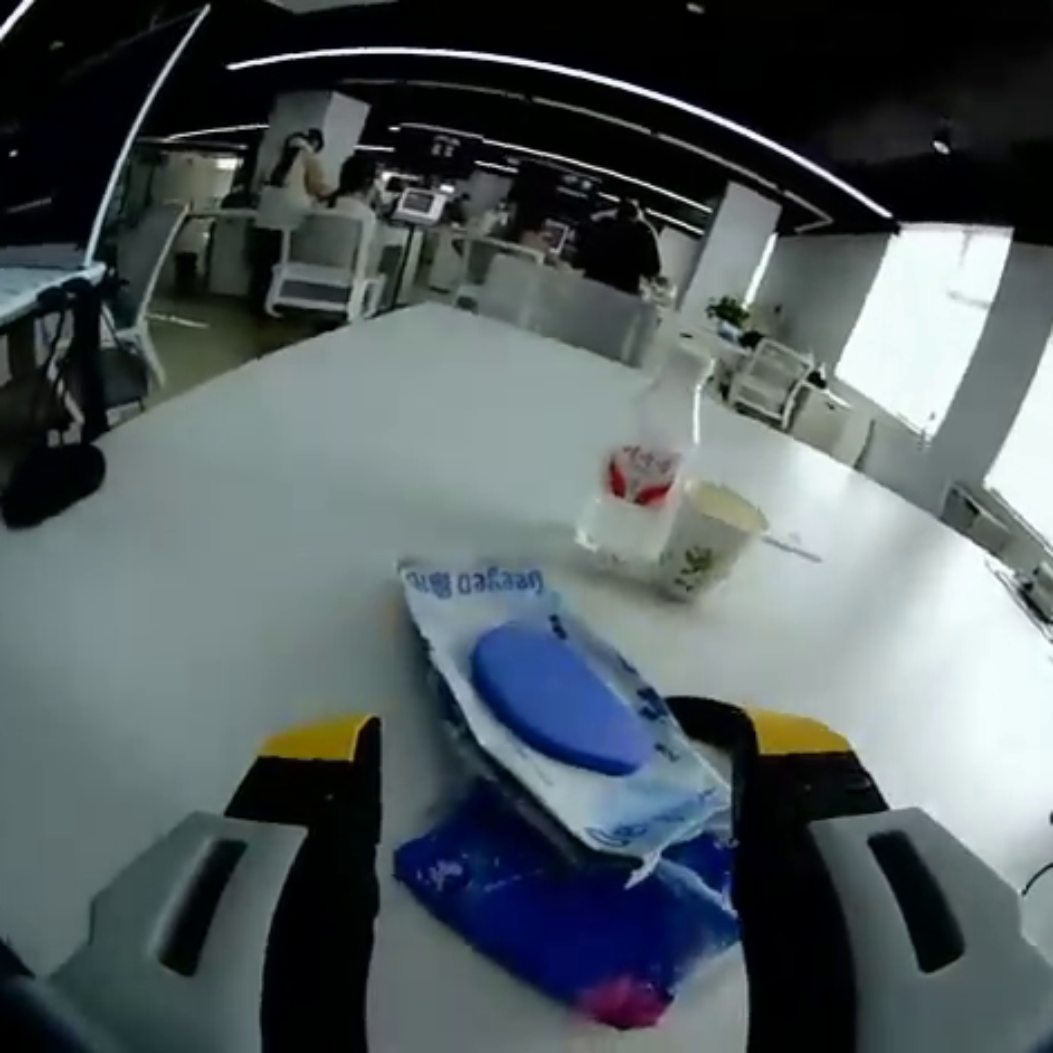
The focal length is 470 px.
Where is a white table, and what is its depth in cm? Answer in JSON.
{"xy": [166, 562], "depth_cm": 21.6}
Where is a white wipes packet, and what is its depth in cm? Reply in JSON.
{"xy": [555, 700], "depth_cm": 20.6}
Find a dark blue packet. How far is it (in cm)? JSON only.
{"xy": [577, 919], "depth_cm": 13.2}
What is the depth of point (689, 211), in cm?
480.1
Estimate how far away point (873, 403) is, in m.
3.138
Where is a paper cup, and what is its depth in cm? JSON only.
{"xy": [712, 542], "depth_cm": 32.4}
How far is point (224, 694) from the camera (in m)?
0.175
